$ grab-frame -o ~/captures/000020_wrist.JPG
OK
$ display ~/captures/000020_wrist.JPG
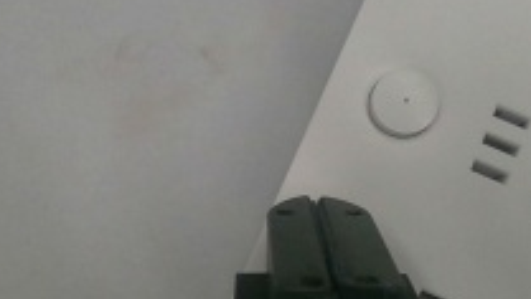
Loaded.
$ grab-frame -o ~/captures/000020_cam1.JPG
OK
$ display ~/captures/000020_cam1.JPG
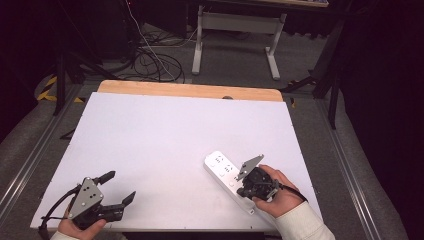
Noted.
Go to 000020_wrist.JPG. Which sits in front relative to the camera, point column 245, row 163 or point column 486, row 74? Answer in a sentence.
The closer one is point column 486, row 74.

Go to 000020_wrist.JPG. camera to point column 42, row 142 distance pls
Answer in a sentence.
Point column 42, row 142 sits about 15.1 cm away.

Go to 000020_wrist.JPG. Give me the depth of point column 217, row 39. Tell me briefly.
Roughly 15.7 cm.

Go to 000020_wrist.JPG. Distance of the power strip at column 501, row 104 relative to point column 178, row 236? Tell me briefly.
8.4 cm or so.

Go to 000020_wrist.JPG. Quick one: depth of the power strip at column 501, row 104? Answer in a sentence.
It's 12.0 cm away.

